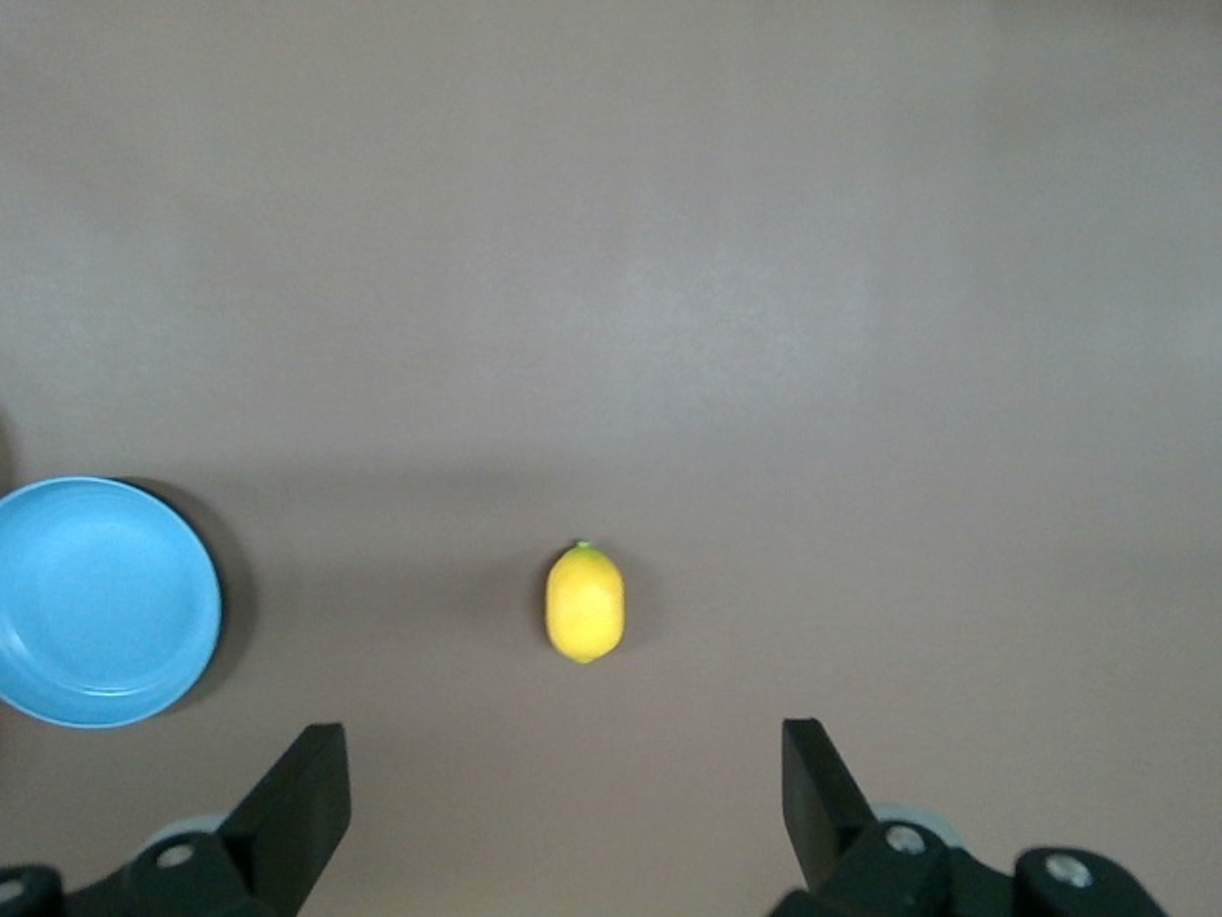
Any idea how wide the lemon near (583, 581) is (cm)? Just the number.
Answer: 5.8
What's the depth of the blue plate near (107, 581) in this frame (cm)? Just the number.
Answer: 58.0
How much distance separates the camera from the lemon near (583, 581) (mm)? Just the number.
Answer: 551
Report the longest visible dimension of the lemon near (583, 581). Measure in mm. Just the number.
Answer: 92
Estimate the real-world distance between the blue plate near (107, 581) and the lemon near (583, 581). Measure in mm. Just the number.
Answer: 380
